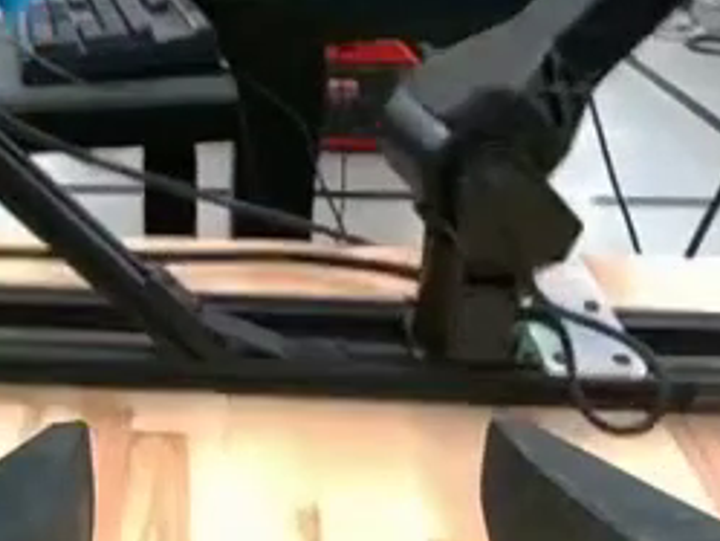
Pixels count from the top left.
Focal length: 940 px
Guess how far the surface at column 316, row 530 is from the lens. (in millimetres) Looks like 403 mm.
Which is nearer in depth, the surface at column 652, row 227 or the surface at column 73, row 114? The surface at column 73, row 114 is closer to the camera.
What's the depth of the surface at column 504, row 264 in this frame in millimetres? It's about 467 mm away.
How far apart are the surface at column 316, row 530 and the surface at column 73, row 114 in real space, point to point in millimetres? Somewhere around 426 mm.
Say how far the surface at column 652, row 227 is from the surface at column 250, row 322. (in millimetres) approx 2596 mm
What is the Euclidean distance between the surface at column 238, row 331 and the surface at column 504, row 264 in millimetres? They're about 136 mm apart.
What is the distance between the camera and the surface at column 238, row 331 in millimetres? About 482 mm from the camera.
